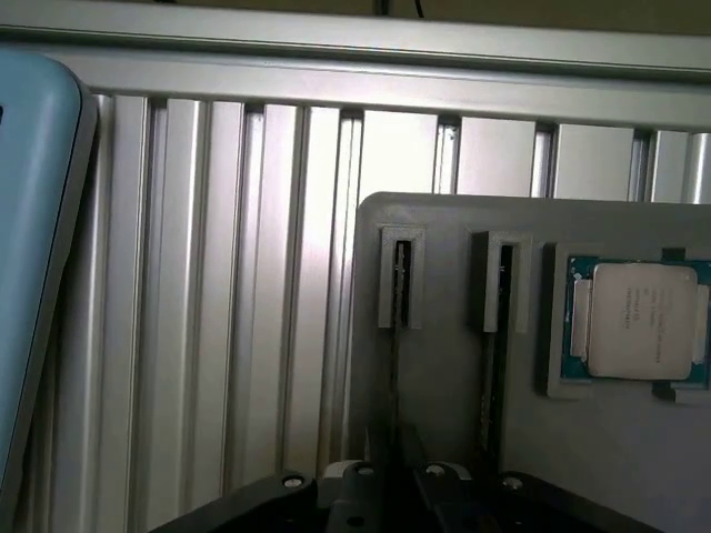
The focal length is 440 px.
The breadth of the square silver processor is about 1.6 in.
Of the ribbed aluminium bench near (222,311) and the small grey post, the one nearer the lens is the small grey post.
